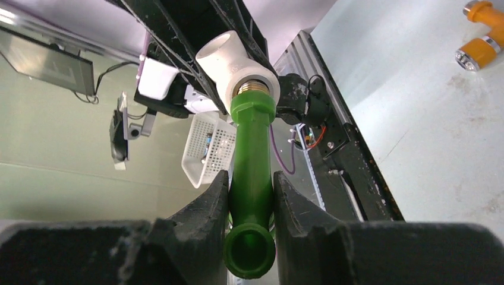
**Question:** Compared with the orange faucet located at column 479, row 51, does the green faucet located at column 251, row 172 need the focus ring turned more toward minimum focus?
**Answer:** yes

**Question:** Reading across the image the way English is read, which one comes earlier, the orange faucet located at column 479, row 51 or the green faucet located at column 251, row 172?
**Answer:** the green faucet

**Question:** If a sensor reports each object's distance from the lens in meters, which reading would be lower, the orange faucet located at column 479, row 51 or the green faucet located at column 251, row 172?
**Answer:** the green faucet

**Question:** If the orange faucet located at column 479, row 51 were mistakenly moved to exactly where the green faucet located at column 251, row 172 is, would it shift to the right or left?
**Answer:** left

